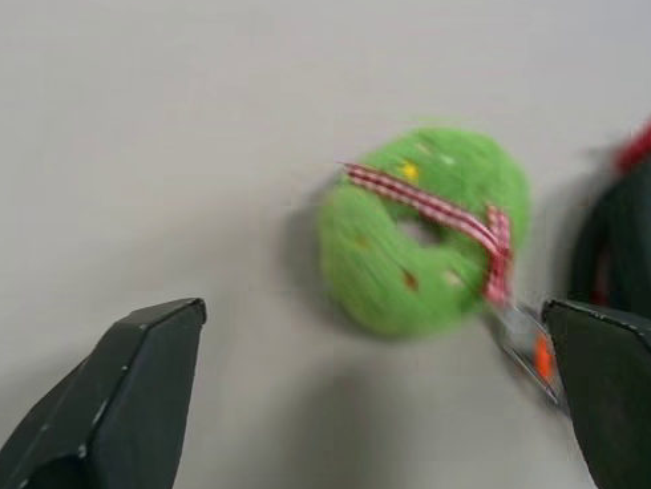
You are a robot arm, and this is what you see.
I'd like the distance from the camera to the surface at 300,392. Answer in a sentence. Seen from the camera, the surface at 300,392 lies at a depth of 12.0 centimeters.
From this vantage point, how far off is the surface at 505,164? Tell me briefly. The scene depth at the surface at 505,164 is 13.9 centimeters.
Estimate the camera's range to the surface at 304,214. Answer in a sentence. Measured from the camera, the surface at 304,214 is 14.6 centimeters away.
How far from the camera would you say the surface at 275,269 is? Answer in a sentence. Along the camera's viewing axis, the surface at 275,269 is 13.5 centimeters out.
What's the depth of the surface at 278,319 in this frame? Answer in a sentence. The estimated depth of the surface at 278,319 from the camera is 12.9 centimeters.
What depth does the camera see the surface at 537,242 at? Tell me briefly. The surface at 537,242 is at a depth of 15.4 centimeters.
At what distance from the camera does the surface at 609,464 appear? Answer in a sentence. The surface at 609,464 appears at a camera distance of 7.7 centimeters.
